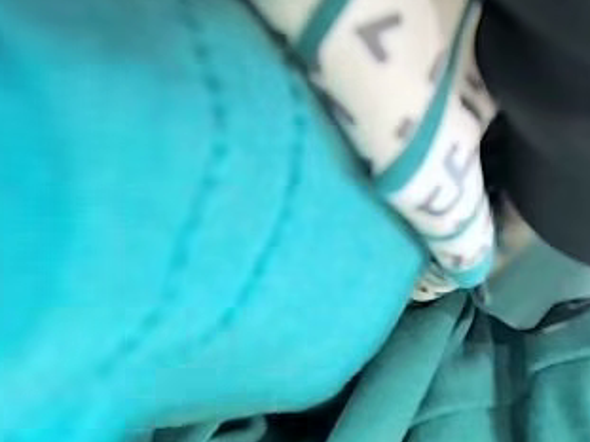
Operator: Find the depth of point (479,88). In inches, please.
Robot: 2.6 inches
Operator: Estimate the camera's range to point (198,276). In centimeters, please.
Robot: 6.2 centimeters
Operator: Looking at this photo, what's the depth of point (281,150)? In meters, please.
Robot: 0.061 meters
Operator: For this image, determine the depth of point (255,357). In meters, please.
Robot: 0.075 meters
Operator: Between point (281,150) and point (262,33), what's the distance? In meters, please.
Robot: 0.012 meters
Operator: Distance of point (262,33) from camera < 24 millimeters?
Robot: no
